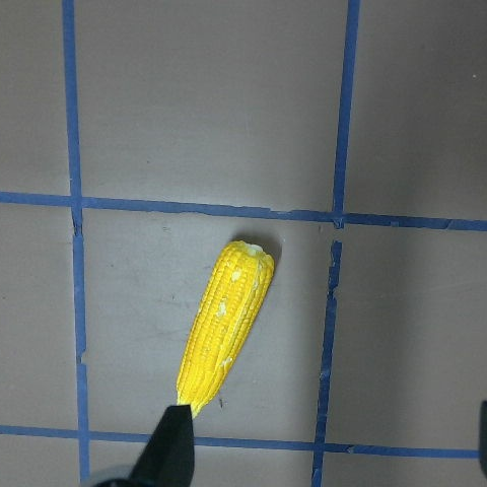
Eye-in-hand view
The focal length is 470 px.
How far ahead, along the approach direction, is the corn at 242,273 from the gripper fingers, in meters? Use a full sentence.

Projected onto the approach axis, the distance from the fingertips to the corn at 242,273 comes to 0.238 m.

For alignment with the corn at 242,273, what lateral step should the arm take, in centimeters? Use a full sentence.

Seen from the wrist camera, the corn at 242,273 is offset from the fingertips by 5.9 cm to the left.

